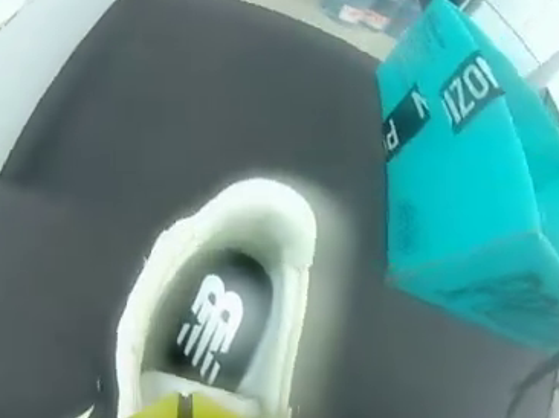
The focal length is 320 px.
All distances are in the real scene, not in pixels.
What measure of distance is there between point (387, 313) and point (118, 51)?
35.0 centimetres

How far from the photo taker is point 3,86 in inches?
6.05

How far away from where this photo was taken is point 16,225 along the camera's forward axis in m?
0.17

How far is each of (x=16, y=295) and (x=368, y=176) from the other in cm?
32.1

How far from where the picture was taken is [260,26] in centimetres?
35.1

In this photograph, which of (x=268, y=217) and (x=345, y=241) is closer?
(x=268, y=217)

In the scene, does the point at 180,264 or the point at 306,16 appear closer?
the point at 180,264

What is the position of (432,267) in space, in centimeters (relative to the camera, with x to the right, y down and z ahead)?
(12.3, 3.8, 23.1)

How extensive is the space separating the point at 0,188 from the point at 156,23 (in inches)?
9.32

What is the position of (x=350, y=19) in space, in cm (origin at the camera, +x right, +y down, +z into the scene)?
(56.7, -129.9, 190.6)

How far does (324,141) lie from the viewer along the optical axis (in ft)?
1.01

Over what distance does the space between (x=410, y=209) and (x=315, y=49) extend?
22.6 centimetres

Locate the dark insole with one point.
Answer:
[214, 322]

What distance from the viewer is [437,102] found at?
264mm

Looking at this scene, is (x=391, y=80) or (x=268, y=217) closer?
(x=268, y=217)

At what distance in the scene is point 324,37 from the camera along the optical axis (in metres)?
0.39

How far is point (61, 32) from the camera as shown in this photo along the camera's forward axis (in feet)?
0.68

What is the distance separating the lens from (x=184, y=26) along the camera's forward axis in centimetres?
30.7
